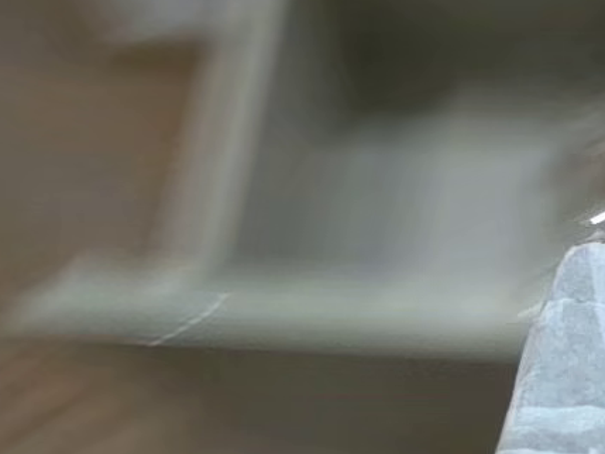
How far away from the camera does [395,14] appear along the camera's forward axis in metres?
0.595

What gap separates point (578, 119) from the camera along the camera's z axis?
0.607 metres

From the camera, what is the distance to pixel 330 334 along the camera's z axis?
0.386m

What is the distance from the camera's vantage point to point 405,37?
2.014 feet
